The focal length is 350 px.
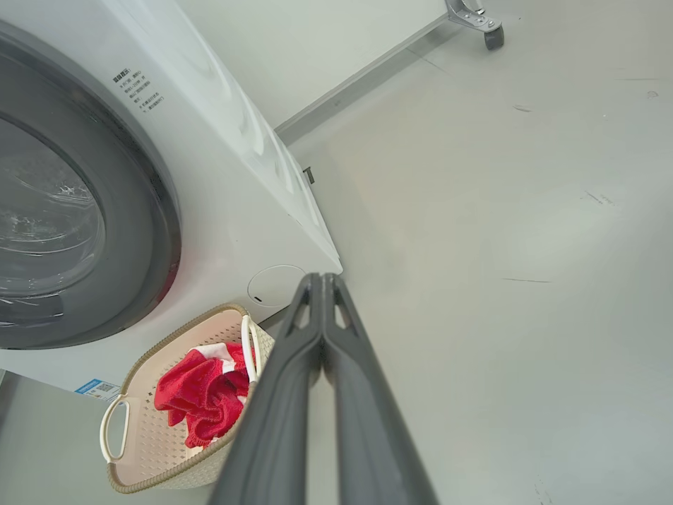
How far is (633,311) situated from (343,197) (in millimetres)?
587

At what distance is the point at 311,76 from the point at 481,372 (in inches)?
31.31

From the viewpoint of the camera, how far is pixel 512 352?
18.29 inches

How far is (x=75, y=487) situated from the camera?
0.722 meters

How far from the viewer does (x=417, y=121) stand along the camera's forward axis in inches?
36.03

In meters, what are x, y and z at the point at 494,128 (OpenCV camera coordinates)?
(0.332, -0.260, 0.757)

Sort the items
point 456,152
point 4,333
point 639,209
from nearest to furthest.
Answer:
point 4,333
point 639,209
point 456,152

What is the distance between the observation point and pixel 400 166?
839 mm

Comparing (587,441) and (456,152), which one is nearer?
(587,441)

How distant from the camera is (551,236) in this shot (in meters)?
0.540

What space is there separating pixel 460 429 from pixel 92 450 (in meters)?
0.817

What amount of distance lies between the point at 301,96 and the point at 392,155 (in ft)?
0.971

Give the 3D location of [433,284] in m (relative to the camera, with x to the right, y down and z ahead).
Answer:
(0.158, 0.053, 0.586)

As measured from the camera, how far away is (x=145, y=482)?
1.381ft

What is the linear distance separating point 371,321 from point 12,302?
21.55 inches

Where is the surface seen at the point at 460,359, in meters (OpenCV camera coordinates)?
(0.169, 0.146, 0.491)

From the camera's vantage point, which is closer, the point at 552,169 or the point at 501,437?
the point at 501,437

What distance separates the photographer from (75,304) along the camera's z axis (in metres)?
0.457

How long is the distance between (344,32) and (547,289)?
28.91 inches

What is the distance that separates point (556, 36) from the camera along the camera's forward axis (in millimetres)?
843

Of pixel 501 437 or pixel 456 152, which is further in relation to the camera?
pixel 456 152

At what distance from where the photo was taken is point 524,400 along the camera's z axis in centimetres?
42.5

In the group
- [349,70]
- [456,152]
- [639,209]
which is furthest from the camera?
[349,70]
